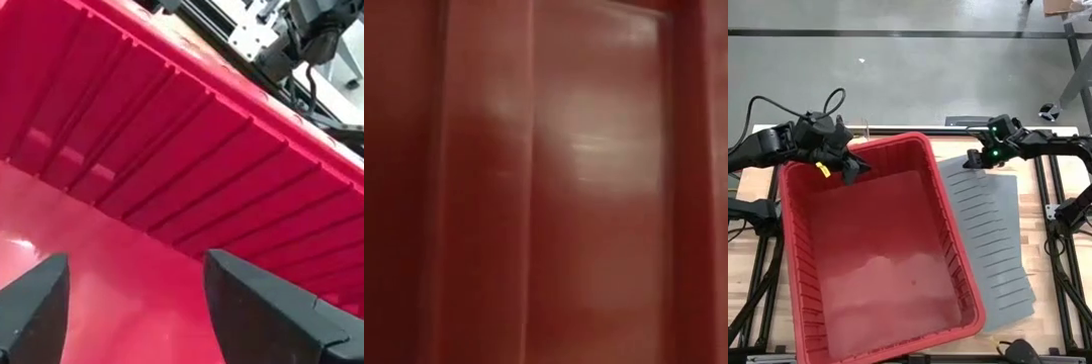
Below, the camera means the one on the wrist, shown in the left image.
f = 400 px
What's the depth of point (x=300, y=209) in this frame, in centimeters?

28.3

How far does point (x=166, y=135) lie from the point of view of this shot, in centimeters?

24.3

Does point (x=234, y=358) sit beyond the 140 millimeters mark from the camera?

No.

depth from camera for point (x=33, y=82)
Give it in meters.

0.217

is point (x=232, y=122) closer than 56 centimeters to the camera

Yes.

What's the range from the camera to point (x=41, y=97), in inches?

8.9

